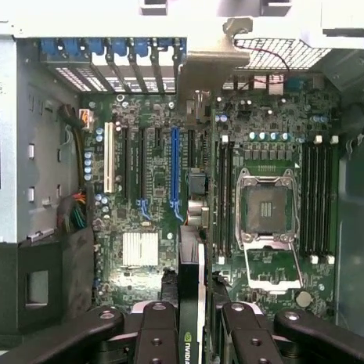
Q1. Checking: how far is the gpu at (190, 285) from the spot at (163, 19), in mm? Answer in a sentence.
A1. The distance of the gpu at (190, 285) from the spot at (163, 19) is about 200 mm.

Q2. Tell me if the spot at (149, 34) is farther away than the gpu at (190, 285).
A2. yes

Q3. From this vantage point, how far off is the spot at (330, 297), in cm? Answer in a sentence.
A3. The spot at (330, 297) has a depth from the camera of 39.2 cm.

